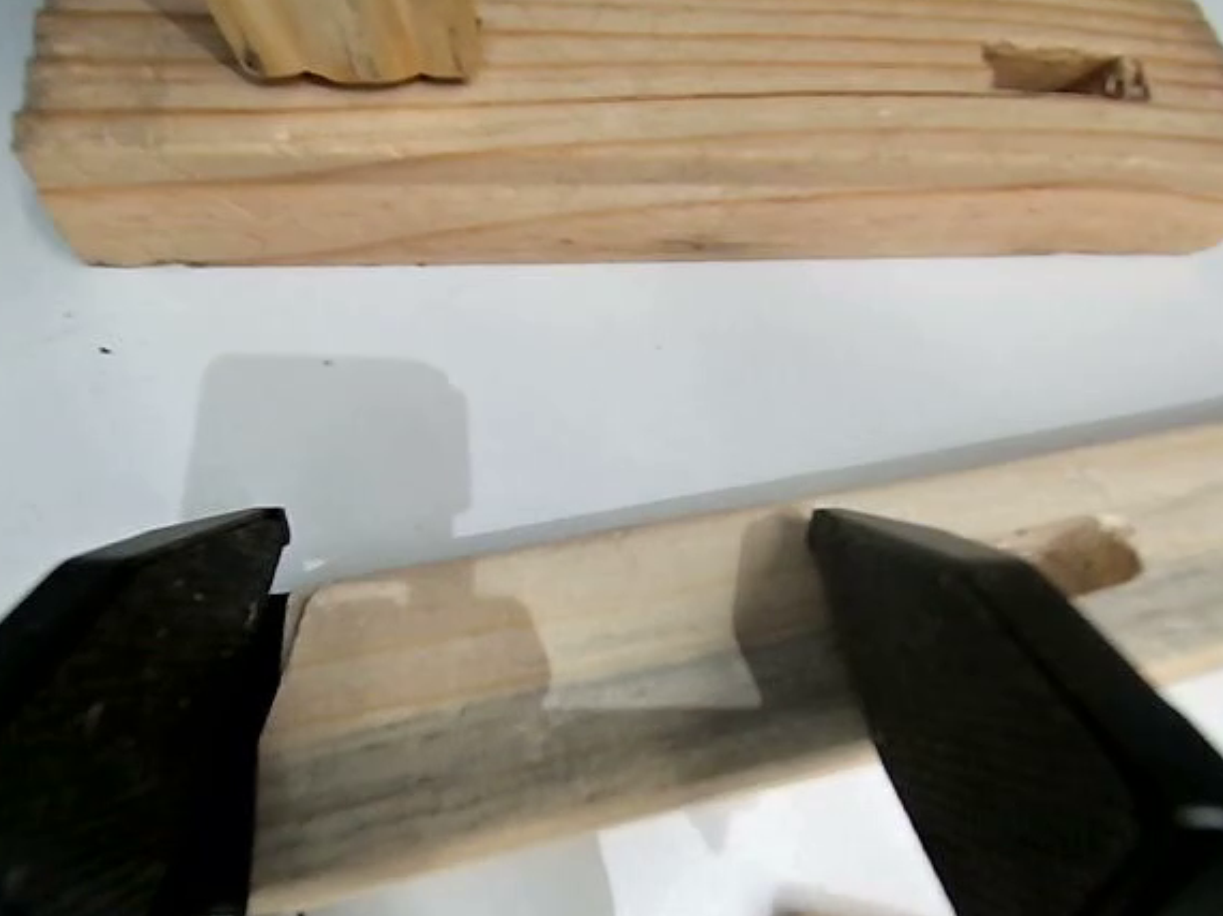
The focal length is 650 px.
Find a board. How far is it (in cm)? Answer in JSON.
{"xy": [488, 704], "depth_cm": 9.1}
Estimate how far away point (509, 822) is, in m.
0.085
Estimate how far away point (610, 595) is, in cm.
9.9
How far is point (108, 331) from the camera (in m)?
0.127
